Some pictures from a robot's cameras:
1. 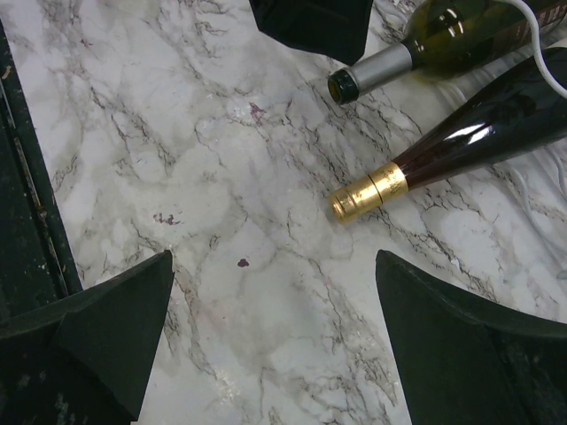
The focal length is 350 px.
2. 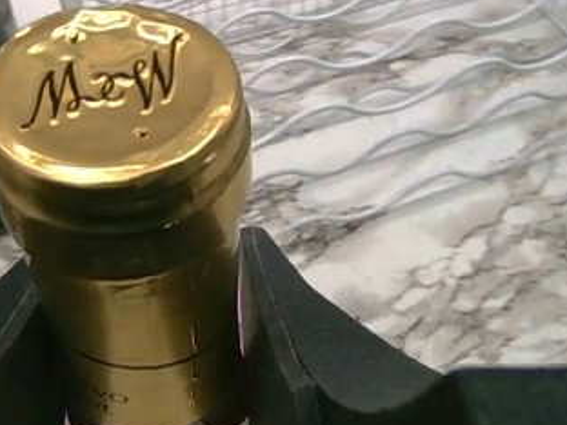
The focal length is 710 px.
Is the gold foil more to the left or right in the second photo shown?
left
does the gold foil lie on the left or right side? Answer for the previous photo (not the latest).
right
